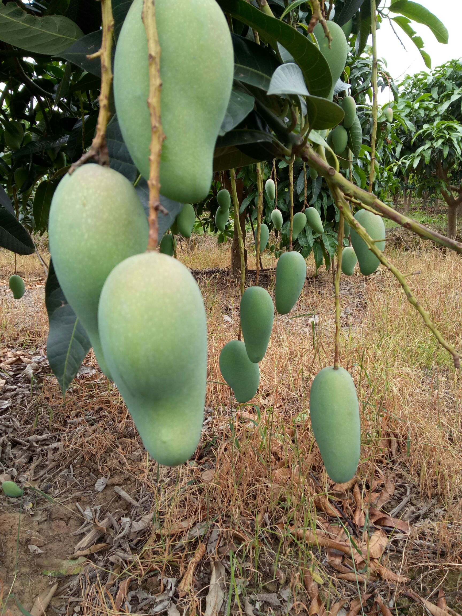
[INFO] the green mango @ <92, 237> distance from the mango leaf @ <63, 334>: 21.0 cm
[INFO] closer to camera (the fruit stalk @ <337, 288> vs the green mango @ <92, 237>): the green mango
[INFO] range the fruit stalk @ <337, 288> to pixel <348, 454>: 16.6 cm
